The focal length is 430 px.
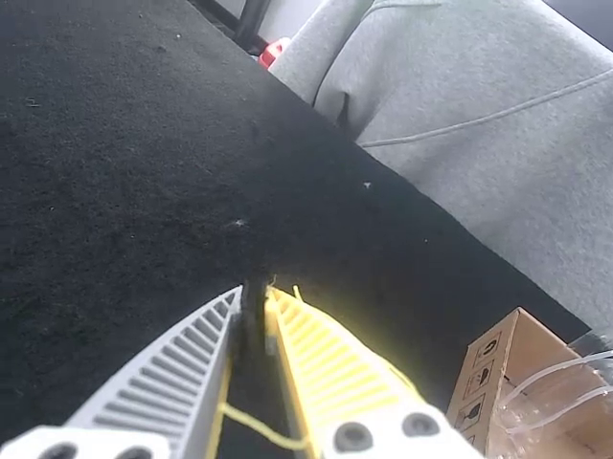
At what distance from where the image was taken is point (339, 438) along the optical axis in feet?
0.245

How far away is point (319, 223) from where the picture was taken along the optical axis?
0.346m

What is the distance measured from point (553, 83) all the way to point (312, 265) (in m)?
0.332

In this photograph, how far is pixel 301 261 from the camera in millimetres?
306

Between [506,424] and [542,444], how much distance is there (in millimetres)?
27

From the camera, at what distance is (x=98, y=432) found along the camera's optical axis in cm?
7.1

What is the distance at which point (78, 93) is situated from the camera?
0.317 m

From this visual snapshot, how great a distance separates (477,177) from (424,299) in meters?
0.214

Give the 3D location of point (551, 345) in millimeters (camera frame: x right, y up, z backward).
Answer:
(171, -80, -291)

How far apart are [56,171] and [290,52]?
381 mm

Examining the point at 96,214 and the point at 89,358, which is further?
the point at 96,214

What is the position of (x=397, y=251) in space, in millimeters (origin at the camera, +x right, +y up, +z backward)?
(87, -21, -370)

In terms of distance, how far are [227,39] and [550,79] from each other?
348mm

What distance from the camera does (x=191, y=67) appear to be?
41.9 centimetres

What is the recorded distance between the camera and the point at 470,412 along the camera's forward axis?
24.4 cm

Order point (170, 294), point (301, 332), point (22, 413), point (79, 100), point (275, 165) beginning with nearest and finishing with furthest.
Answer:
1. point (301, 332)
2. point (22, 413)
3. point (170, 294)
4. point (79, 100)
5. point (275, 165)

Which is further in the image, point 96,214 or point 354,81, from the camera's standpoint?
point 354,81

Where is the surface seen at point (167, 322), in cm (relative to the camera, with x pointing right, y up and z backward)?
(-6.7, -5.0, -22.7)

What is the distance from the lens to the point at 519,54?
451 millimetres

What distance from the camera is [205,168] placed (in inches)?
12.87

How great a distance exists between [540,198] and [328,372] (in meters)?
0.454

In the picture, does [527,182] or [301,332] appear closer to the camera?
[301,332]

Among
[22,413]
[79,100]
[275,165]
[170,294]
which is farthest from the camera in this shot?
[275,165]
